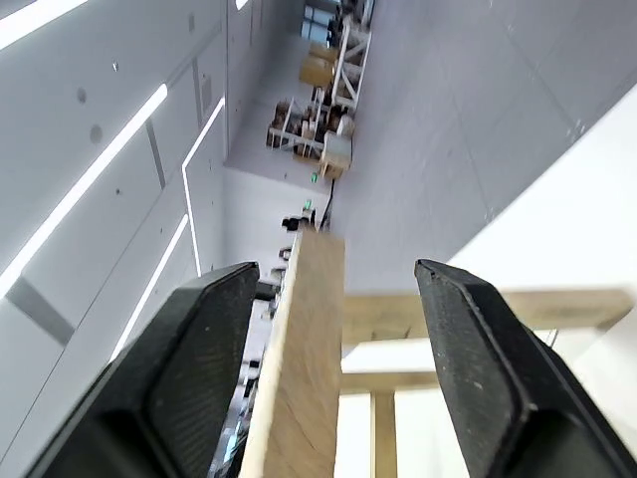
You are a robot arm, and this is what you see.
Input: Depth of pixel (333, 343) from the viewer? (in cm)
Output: 11.5
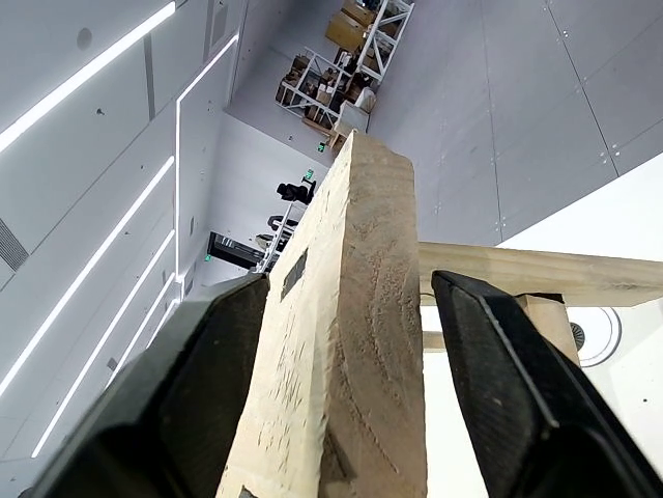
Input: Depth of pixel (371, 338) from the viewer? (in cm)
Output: 8.2
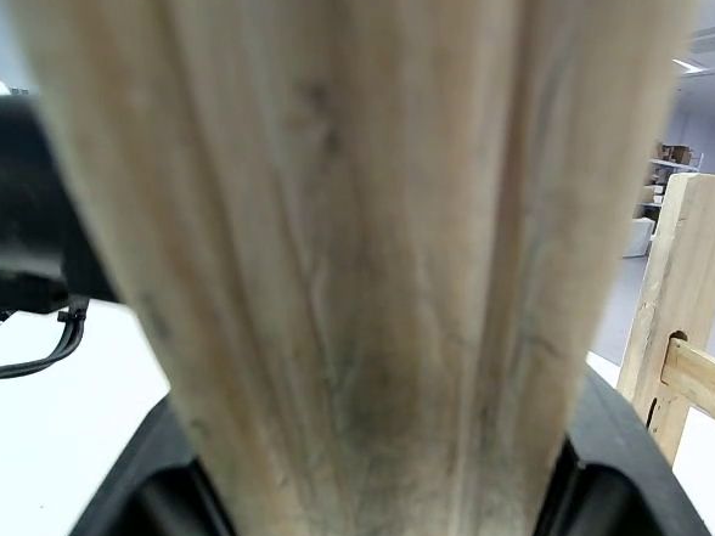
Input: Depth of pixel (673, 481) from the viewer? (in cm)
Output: 5.0
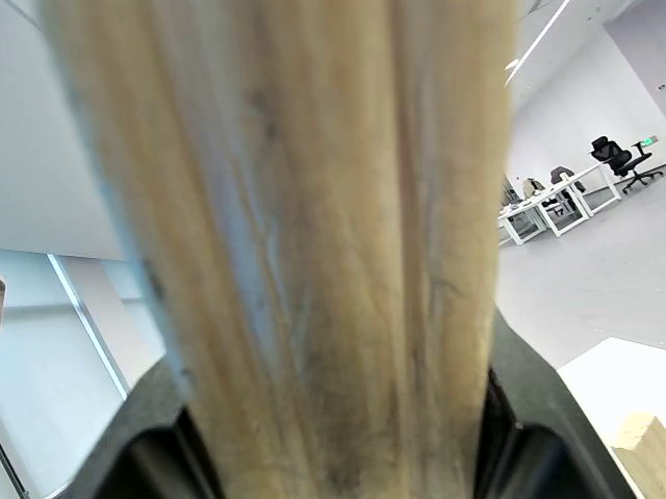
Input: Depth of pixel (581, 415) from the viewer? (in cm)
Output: 5.3
